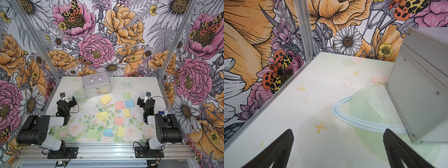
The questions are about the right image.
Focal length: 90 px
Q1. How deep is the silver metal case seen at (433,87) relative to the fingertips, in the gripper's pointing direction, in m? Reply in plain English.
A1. In the gripper's forward direction, the gap from the tips to the silver metal case seen at (433,87) measures 0.070 meters.

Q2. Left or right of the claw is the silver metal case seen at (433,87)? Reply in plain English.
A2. With respect to the fingers, the silver metal case seen at (433,87) is located on the right.

